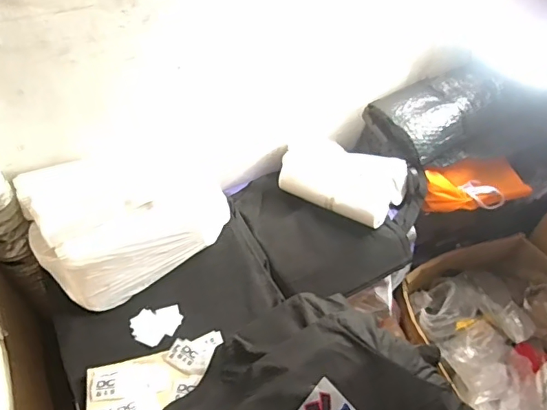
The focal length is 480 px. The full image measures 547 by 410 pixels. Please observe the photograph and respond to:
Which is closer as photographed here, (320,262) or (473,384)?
(320,262)

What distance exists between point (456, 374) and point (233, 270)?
64.6cm

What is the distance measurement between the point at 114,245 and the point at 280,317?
0.326 meters

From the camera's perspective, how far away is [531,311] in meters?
1.284

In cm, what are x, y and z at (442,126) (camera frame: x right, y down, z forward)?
(39.0, -18.2, 110.3)

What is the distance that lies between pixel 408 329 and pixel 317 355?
1.864 ft

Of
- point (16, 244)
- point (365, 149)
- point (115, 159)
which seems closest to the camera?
point (16, 244)

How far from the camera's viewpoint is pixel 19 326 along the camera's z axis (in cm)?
98.9

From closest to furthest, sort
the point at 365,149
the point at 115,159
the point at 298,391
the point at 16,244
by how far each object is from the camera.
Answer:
the point at 298,391, the point at 16,244, the point at 115,159, the point at 365,149

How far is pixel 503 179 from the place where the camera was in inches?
46.24

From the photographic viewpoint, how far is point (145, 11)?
827 mm

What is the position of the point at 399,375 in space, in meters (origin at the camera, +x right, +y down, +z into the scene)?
(0.196, 0.267, 0.746)

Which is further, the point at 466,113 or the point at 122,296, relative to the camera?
the point at 466,113

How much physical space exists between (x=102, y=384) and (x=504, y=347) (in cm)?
96.4

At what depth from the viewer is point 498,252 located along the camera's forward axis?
1.297 meters

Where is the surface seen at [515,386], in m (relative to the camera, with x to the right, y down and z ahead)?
(0.582, 0.436, 1.154)

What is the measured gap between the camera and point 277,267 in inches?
40.81

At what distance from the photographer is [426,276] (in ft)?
4.280

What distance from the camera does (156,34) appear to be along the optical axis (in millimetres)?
864

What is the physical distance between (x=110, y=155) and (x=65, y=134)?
128 mm

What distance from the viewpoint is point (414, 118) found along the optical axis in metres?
1.108

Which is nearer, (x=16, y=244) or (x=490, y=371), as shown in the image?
(x=16, y=244)

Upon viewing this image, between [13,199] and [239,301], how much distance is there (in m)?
0.467
